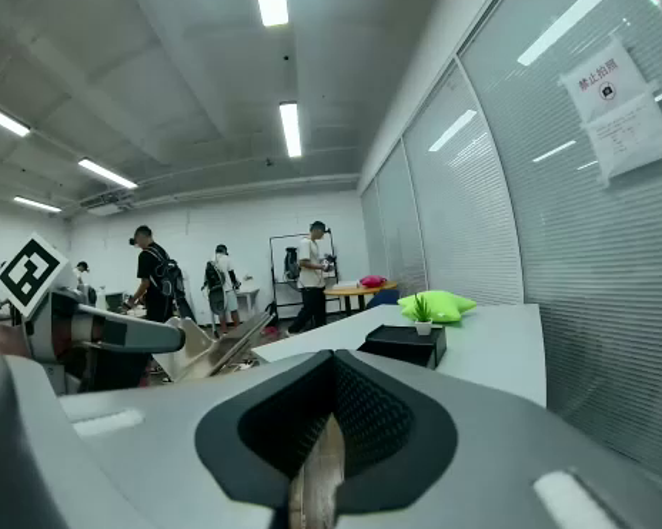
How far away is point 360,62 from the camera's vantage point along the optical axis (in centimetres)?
202.0

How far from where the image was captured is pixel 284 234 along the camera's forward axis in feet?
13.780

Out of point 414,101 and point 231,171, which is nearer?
point 414,101

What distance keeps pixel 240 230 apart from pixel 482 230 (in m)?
4.126

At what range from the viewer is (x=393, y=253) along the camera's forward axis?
282.9 centimetres

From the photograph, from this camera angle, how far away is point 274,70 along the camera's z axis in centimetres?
213.1

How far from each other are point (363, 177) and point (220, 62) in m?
2.818

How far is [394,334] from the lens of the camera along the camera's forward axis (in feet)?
2.393

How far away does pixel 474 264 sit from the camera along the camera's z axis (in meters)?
1.317

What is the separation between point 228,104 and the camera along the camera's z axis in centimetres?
259.8

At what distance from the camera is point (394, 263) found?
2.813m

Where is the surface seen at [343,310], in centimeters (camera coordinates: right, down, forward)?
(22.5, 86.3, 404.4)

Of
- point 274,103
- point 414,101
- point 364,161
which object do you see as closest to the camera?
point 414,101

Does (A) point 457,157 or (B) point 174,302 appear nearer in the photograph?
(A) point 457,157

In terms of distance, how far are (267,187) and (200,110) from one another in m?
1.799

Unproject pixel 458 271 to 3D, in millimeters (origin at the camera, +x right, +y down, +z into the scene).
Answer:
(972, 67, 1505)

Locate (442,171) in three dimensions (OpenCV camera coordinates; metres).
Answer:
(0.882, -0.721, 1.486)

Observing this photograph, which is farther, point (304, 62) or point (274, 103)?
point (274, 103)

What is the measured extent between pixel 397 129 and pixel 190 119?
319.7 cm

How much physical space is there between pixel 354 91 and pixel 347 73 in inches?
14.70

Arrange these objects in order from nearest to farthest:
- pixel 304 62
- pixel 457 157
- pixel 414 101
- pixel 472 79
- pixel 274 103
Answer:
pixel 472 79, pixel 457 157, pixel 414 101, pixel 304 62, pixel 274 103

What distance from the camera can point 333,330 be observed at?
111.2cm

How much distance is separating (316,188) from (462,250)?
3.457 m
